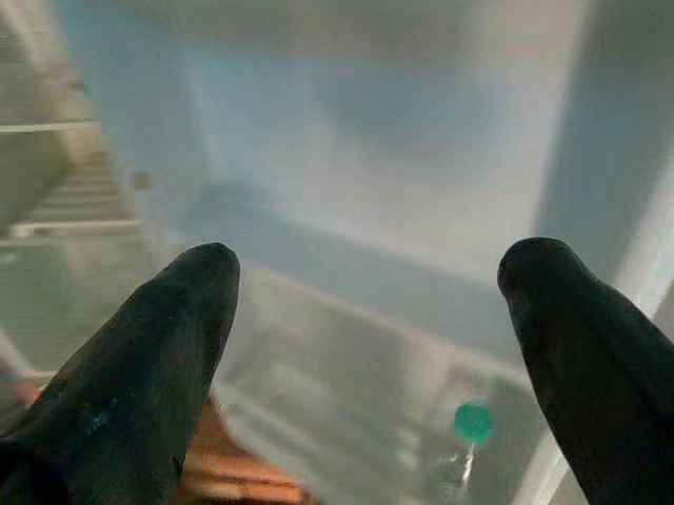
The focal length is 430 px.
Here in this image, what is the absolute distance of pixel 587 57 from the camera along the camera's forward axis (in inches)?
7.98

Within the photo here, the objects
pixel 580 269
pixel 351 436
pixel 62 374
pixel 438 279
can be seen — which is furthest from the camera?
pixel 351 436

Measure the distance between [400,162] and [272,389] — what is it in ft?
1.124

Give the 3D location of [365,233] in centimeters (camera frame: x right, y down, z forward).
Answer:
(2.1, -0.9, 32.7)

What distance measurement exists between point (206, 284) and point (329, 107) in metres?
0.234

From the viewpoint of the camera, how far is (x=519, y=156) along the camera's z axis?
245 millimetres

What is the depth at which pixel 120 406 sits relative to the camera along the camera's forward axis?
56mm

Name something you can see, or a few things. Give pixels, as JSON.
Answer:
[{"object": "green cap", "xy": [473, 423]}]

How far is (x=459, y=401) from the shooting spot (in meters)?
0.389

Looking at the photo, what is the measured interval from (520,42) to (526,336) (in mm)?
184

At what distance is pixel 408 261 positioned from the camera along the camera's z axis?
0.316m

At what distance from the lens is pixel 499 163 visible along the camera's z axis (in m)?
0.254

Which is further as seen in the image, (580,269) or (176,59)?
(176,59)

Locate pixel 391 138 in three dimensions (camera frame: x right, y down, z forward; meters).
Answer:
(0.035, -0.070, 0.283)

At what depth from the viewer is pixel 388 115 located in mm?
275

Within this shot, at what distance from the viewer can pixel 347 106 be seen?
0.286m

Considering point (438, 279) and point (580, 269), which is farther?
point (438, 279)
